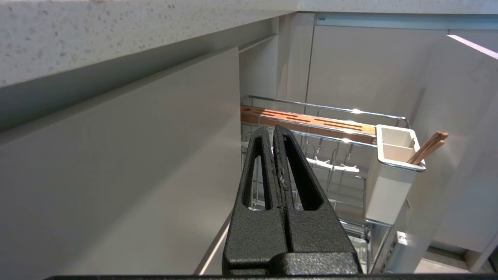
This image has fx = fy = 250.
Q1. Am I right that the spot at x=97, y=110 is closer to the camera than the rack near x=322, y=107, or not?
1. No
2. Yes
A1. 2

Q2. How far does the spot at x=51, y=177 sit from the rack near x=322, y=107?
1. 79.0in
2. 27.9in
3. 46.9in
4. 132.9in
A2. 2

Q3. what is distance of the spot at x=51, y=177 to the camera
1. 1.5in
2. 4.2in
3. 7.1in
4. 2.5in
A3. 3

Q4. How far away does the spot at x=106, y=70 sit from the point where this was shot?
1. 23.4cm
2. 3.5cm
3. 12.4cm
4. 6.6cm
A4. 1

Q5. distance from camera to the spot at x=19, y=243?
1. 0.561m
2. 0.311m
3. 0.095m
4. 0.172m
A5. 4

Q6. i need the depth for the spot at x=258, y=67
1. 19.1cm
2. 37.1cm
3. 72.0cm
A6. 3

